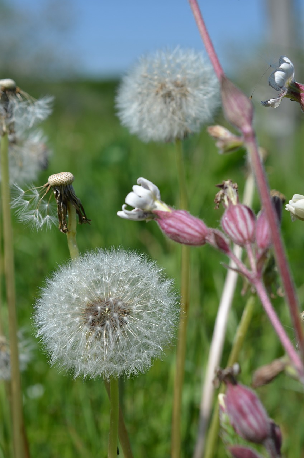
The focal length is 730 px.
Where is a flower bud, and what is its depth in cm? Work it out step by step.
Location: (247, 413)
Edges: (228, 381), (262, 441)
Span in pixels = √((262 − 228)² + (441 − 381)²) = 69 px
Actual span ≈ 1.9 cm
Depth = focal length × actual span / span in pixels = 730 × 1.9 / 69 = 20.1 cm
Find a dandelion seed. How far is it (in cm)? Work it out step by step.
Location: (106, 315)
Edges: (37, 332), (175, 298)
Span in pixels = √((175 − 37)² + (332 − 298)²) = 142 px
Actual span ≈ 4.6 cm
Depth = focal length × actual span / span in pixels = 730 × 4.6 / 142 = 23.6 cm
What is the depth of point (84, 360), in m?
0.235
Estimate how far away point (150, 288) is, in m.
0.240
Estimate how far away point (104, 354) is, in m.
0.227
